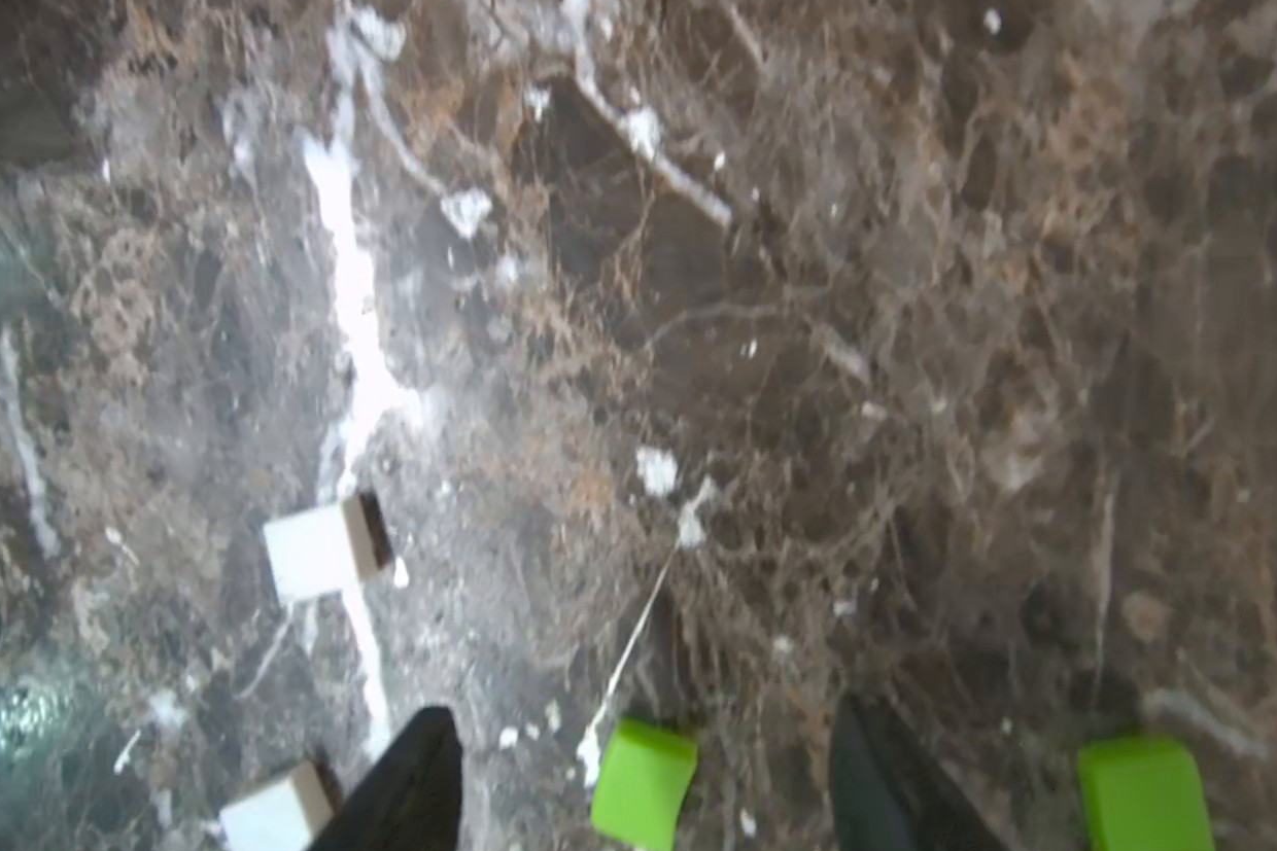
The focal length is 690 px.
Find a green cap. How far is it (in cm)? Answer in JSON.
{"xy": [645, 784], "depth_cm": 13.4}
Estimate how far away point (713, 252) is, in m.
0.139
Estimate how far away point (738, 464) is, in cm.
13.9
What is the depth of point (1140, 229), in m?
0.133
